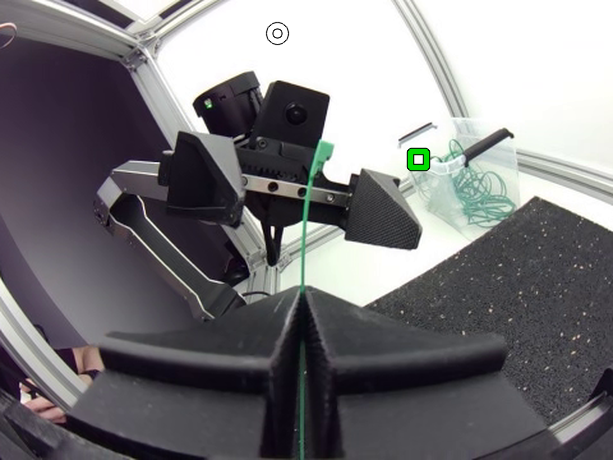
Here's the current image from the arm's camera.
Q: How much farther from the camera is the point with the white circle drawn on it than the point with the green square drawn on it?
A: 129 millimetres
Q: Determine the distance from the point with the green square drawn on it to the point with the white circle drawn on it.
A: 507 millimetres
